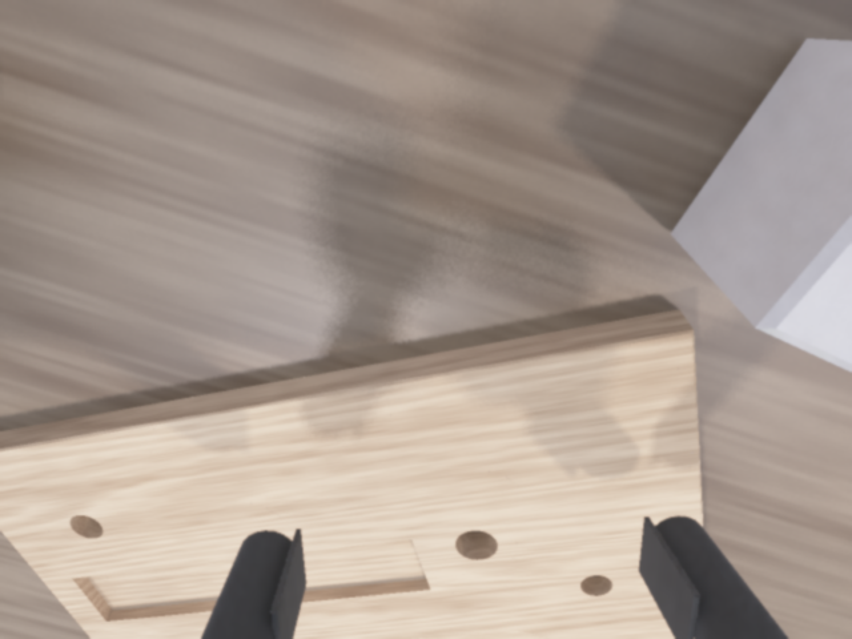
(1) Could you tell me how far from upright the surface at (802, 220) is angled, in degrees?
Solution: 0 degrees
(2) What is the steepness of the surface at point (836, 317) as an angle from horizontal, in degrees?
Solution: 0 degrees
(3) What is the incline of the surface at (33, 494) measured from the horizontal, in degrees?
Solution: 0 degrees
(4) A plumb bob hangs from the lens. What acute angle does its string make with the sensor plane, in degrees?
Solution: 62 degrees
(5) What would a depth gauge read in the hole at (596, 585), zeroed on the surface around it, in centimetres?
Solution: 0.6 cm
